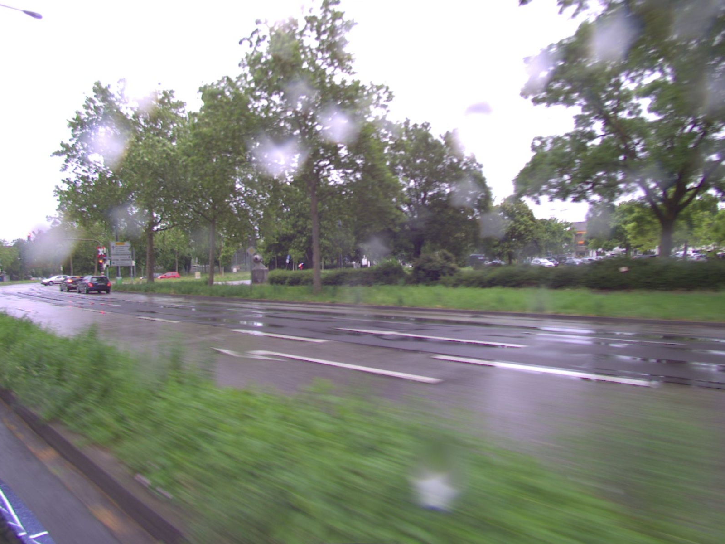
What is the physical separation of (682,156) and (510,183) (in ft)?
25.0

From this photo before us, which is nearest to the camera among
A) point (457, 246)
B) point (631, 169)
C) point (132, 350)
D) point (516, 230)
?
point (631, 169)

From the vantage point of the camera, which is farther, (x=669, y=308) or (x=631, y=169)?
(x=631, y=169)

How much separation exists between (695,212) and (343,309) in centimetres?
2398

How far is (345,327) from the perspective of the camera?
11735 millimetres

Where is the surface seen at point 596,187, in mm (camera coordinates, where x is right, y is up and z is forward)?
(13521, 4726, 26186)

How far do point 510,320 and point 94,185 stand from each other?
35910mm

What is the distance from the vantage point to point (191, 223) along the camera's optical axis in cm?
3751

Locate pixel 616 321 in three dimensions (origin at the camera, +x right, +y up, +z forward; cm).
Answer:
(685, -130, 1224)

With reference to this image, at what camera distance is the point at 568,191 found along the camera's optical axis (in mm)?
20485

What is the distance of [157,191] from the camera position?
28866 mm

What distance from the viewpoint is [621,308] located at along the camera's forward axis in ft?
42.5

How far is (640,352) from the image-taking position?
747 centimetres

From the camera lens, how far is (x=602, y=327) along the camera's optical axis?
12.7 m

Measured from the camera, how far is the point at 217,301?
2611 cm

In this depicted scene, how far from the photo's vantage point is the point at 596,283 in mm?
21539

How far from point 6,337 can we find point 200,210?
1261 inches

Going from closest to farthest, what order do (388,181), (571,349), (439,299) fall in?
(571,349)
(439,299)
(388,181)

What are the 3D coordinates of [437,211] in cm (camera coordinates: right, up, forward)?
(535, 418, 3199)

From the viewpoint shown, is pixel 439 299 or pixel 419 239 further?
pixel 419 239

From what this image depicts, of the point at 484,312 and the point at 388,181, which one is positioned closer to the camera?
the point at 484,312

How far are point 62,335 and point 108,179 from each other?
3734 centimetres

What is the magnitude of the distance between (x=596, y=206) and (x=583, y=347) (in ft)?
81.5
